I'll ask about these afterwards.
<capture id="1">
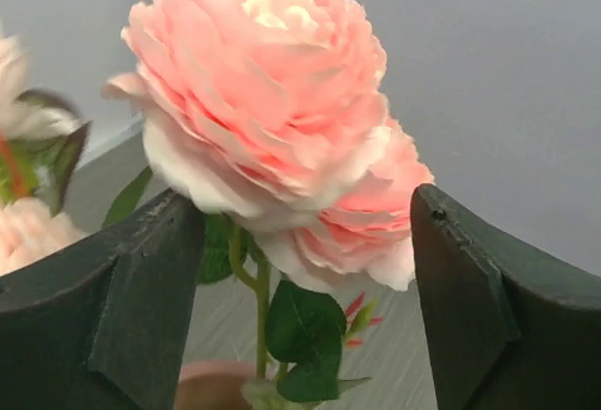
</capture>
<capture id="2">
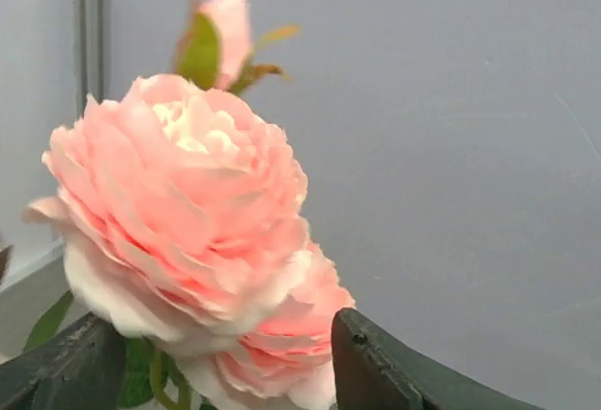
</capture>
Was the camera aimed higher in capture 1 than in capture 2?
no

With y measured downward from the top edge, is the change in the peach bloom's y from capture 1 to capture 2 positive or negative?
positive

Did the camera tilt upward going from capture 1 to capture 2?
yes

